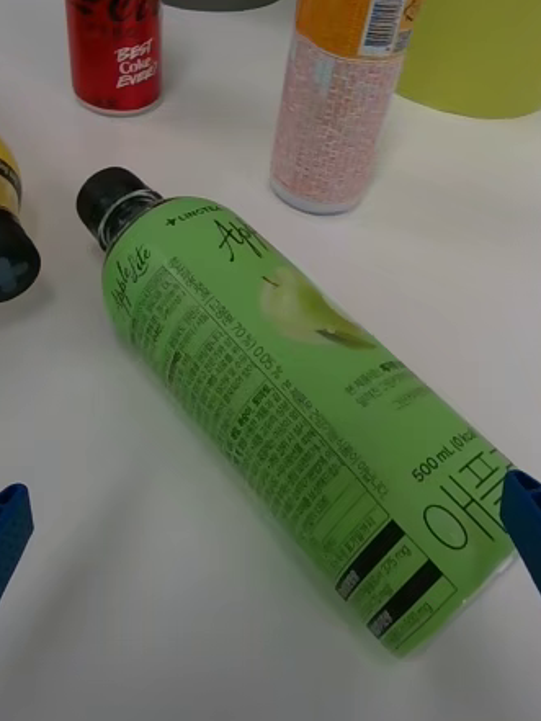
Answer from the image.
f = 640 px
**depth from camera for the green-label bottle at (296, 417)
Give it in cm. Just the number.**
18.6

**If I drew a straight line from pixel (419, 4) to the green-label bottle at (296, 417), how long would it be (cm)? Just the number.**
18.4

**the depth at pixel (419, 4) (cm)? Just the number.**
25.2

**Estimate the distance that separates pixel (232, 530) and pixel (213, 360). Give it in cm. Just the number.**
6.2

**Work out how far pixel (146, 268) is from the camera's viewpoint. Give it in cm. Just the number.**
21.5

**So is pixel (283, 291) further from the camera than 50 cm, would you say?**
No

**Find the distance between pixel (353, 350) and pixel (283, 291). Give it in cm. Just the number.**
3.0

